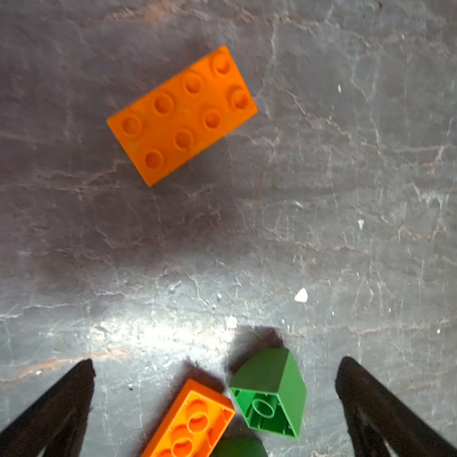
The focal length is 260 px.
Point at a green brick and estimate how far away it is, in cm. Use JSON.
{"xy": [267, 384], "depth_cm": 14.1}
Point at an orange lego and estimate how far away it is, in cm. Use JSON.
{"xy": [178, 119], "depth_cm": 11.7}
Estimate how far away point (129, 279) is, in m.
0.140
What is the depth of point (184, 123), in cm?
11.8
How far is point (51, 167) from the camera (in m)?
0.125
